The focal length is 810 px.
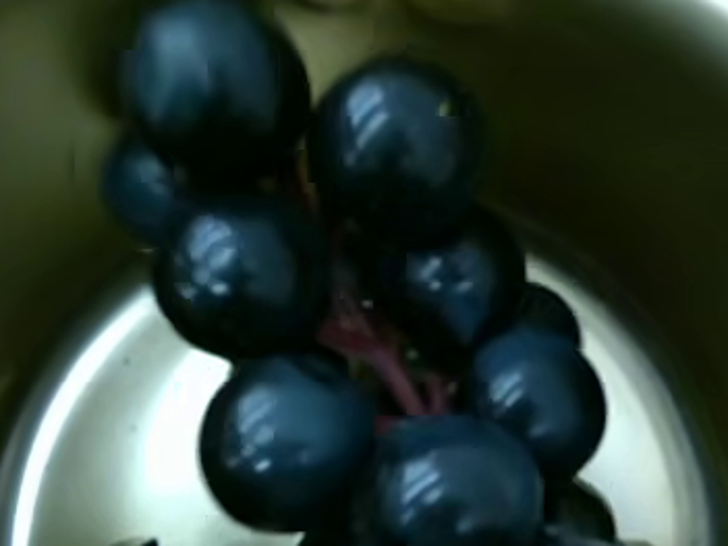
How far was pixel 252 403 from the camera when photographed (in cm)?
8.9

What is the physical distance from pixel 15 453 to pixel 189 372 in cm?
3.2

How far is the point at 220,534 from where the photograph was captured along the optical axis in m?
0.138

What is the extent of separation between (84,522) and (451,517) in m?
0.086

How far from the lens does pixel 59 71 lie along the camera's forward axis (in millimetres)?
108

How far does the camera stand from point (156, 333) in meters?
0.145

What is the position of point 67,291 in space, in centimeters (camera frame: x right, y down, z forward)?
(-4.8, 0.4, 14.1)

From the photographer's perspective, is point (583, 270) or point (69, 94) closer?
point (69, 94)

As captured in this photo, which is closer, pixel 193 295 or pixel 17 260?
pixel 193 295

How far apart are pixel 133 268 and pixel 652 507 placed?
0.099 meters

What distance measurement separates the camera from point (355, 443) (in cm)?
9.0

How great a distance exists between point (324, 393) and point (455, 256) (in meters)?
0.023

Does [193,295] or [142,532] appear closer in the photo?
[193,295]

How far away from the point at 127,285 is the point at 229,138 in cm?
6.2

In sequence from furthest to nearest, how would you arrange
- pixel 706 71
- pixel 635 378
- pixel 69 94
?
pixel 635 378
pixel 69 94
pixel 706 71

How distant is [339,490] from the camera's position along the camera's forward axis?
8.9cm

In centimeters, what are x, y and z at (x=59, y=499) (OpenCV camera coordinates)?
(-5.1, 3.9, 14.1)

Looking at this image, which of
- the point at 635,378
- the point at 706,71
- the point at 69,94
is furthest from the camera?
the point at 635,378

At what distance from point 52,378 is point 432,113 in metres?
0.088

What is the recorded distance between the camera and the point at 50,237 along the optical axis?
13.1 centimetres

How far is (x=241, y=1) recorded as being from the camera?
0.323 ft

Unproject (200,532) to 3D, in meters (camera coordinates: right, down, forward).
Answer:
(-0.028, 0.044, 0.138)

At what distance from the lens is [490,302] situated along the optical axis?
99mm
